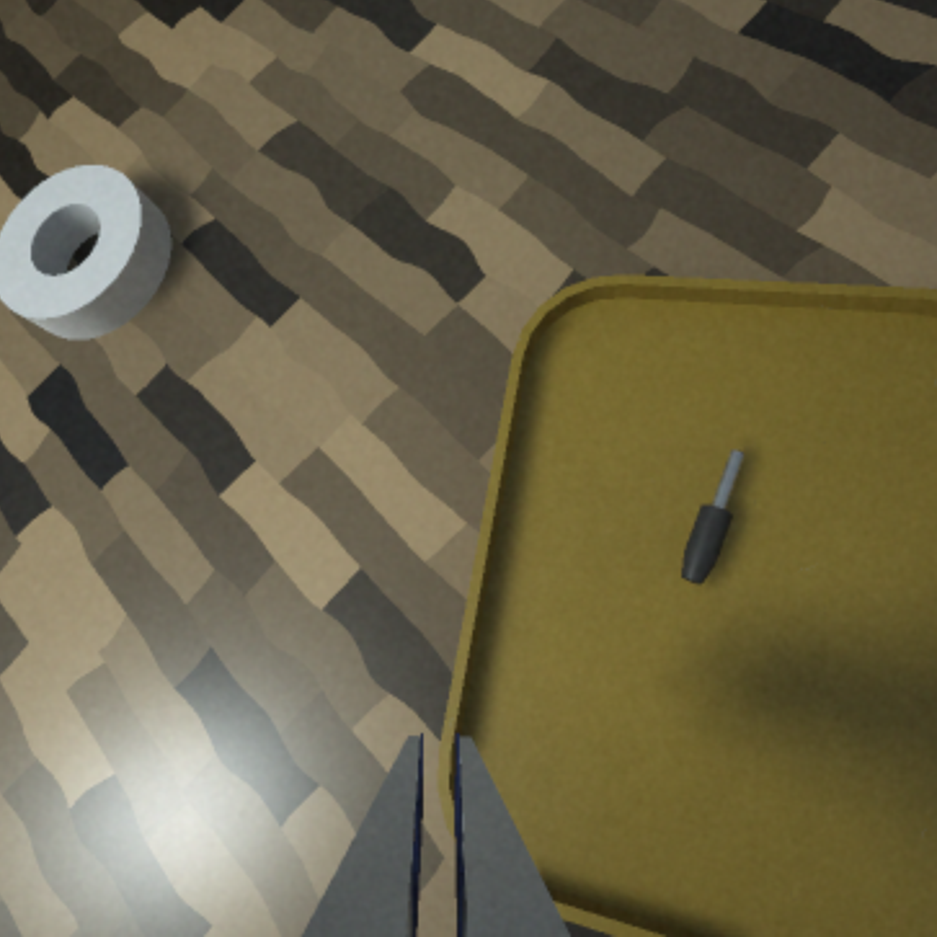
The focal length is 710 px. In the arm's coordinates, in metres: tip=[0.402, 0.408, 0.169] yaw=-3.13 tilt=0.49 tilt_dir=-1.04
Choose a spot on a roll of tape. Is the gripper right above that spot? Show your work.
Roll of tape: at (60, 233)
Going straight down, the gripper lands at: (507, 736)
Offset right in the picture ≈ -0.182 m
Offset up in the picture ≈ 0.185 m
Picture right, in the arm's axes = (cos(yaw), sin(yaw)) = (cos(-3.13), sin(-3.13)) = (-1.000, -0.012)
Picture up, in the arm's axes = (-sin(yaw), cos(yaw)) = (0.012, -1.000)
Move = offset right × picture right + offset up × picture up = -0.182 × (-1.000, -0.012) + 0.185 × (0.012, -1.000) = (0.184, -0.183) m
Target = tip + move = (0.402, 0.408) + (0.184, -0.183) = (0.586, 0.225) m
Length of the move = √(0.184² + (-0.183)²) = 0.260 m
Lined up (within 0.02 m)? 0.260 ≥ 0.02, so no
